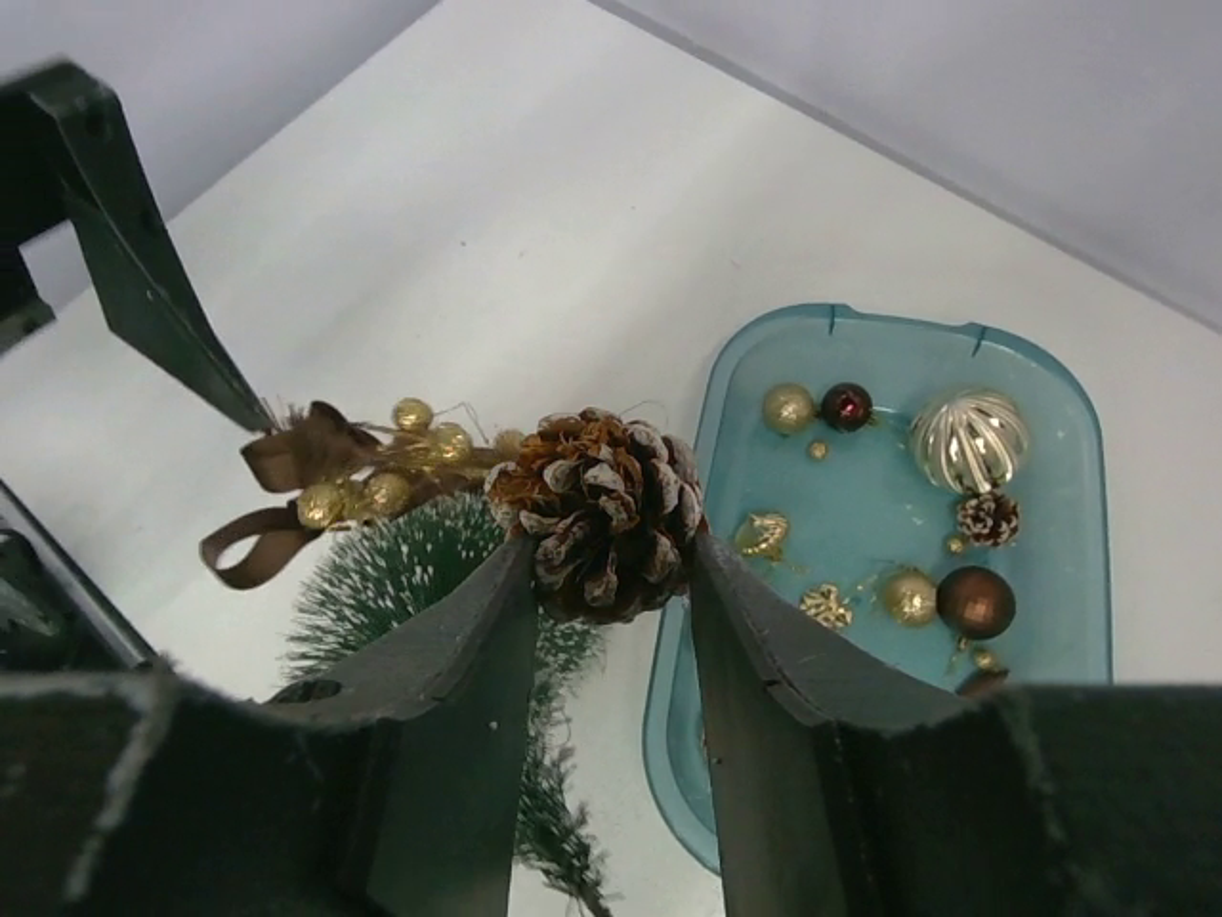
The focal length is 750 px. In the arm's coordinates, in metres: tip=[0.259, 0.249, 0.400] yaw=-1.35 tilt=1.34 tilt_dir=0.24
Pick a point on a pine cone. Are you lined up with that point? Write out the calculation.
Pine cone: pixel (604, 488)
Going straight down, the gripper lands at: (613, 547)
Error right in the picture ~ 0.000 m
Error up in the picture ~ 0.007 m
Picture right, in the arm's axes = (cos(yaw), sin(yaw)) = (cos(-1.35), sin(-1.35)) = (0.219, -0.976)
Picture up, in the arm's axes = (-sin(yaw), cos(yaw)) = (0.976, 0.219)
Move = error right * picture right + error up * picture up = 0.000 * (0.219, -0.976) + 0.007 * (0.976, 0.219) = (0.007, 0.002) m
Goal = tip + move = (0.259, 0.249) + (0.007, 0.002) = (0.266, 0.251) m
Length of the move = sqrt(0.007**2 + 0.002**2) = 0.007 m
Lined up (within 0.02 m)? 0.007 < 0.02, so yes
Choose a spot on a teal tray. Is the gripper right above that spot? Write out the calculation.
Teal tray: pixel (863, 511)
Going straight down, the gripper lands at: (613, 547)
Error right in the picture ~ 0.146 m
Error up in the picture ~ 0.155 m
Picture right, in the arm's axes = (cos(yaw), sin(yaw)) = (cos(-1.35), sin(-1.35)) = (0.219, -0.976)
Picture up, in the arm's axes = (-sin(yaw), cos(yaw)) = (0.976, 0.219)
Move = error right * picture right + error up * picture up = 0.146 * (0.219, -0.976) + 0.155 * (0.976, 0.219) = (0.183, -0.109) m
Goal = tip + move = (0.259, 0.249) + (0.183, -0.109) = (0.442, 0.140) m
Length of the move = sqrt(0.183**2 + (-0.109)**2) = 0.213 m
Lined up (within 0.02 m)? 0.213 >= 0.02, so no
